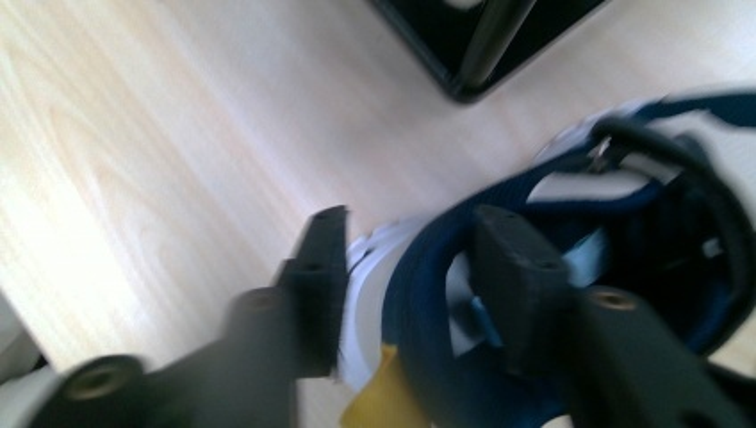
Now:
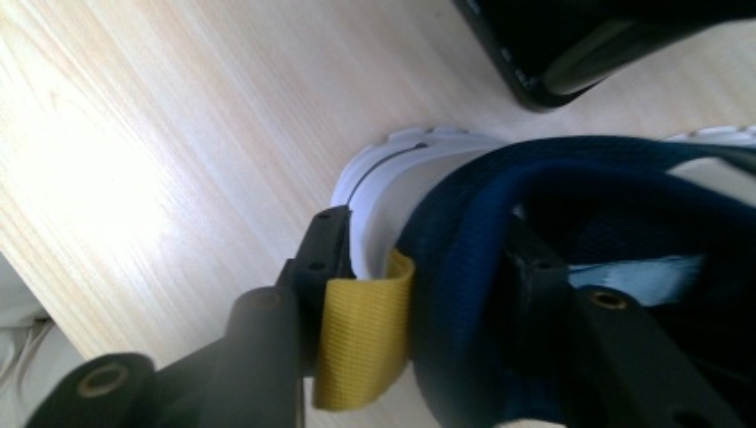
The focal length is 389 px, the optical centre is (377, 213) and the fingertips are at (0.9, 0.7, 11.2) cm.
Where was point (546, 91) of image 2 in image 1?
[467, 83]
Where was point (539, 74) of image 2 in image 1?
[457, 68]
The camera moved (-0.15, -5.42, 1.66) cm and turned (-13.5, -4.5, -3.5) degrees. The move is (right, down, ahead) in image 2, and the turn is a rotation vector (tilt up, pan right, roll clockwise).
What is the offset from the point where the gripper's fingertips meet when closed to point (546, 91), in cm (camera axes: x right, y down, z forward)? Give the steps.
Same point in image 1: (467, 83)
Lens distortion: small
With the camera's turn undone = (467, 83) rotated by (13.5, 4.5, 3.5) degrees = (525, -27)
Disparity in y = -27 - 91 = -118 px
Pixels from centre = -27 - 213 = -240 px
Depth = (focal length × move down - pixels from centre × move ahead) / disparity = (389 × (-5.42) - (-240) × 1.66) / (-118) = (-2108.38 - (-398.4)) / (-118) = -1709.98 / (-118) = 14.5 cm
Right of the camera = (x - centre x) × depth / focal length = (546 - 377) × 14.5 / 389 = 6.3 cm
Down from the camera = (y - centre y) × depth / focal length = (91 - 213) × 14.5 / 389 = -4.5 cm
From the fingertips = (right, down, depth) - fingertips = (6.3, -4.5, 14.5) - (0.9, 0.7, 11.2) = (5.4, -5.2, 3.3) cm
Between the fingers? no
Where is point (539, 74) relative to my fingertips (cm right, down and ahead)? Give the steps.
Same point in image 1: (457, 68)
Lens distortion: small
With the camera's turn undone = (457, 68) rotated by (13.5, 4.5, 3.5) degrees = (515, -46)
Disparity in y = -46 - 74 = -120 px
Pixels from centre = -46 - 213 = -259 px
Depth = (focal length × move down - pixels from centre × move ahead) / disparity = (389 × (-5.42) - (-259) × 1.66) / (-120) = (-2108.38 - (-429.94)) / (-120) = -1678.44 / (-120) = 14.0 cm
Right of the camera = (x - centre x) × depth / focal length = (539 - 377) × 14.0 / 389 = 5.8 cm
Down from the camera = (y - centre y) × depth / focal length = (74 - 213) × 14.0 / 389 = -5.0 cm
From the fingertips = (right, down, depth) - fingertips = (5.8, -5.0, 14.0) - (0.9, 0.7, 11.2) = (4.9, -5.7, 2.8) cm
Between the fingers? no
